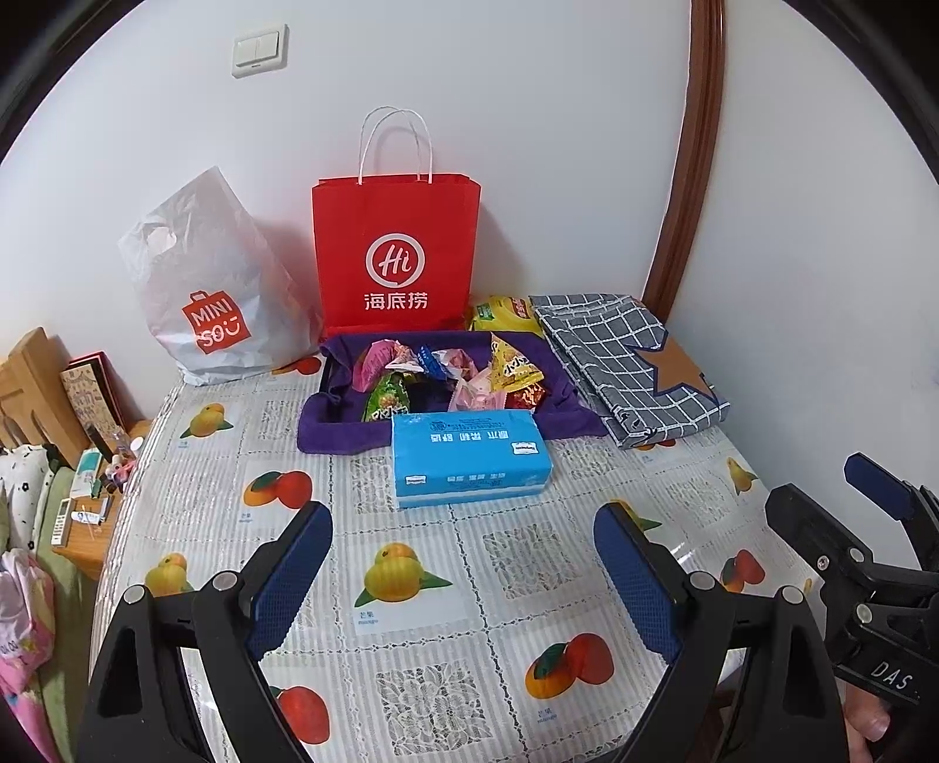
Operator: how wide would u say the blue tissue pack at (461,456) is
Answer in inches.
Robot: Something like 3.7 inches.
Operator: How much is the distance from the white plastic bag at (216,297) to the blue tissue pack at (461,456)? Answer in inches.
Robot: About 15.3 inches apart.
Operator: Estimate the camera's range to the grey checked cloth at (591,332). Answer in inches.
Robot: The camera is 24.4 inches from the grey checked cloth at (591,332).
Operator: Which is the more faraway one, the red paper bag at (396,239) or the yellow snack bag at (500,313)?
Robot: The farther one is the yellow snack bag.
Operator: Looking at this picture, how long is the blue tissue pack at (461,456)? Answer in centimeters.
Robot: My estimate is 15.3 centimeters.
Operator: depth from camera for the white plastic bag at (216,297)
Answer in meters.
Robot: Around 0.391 meters.
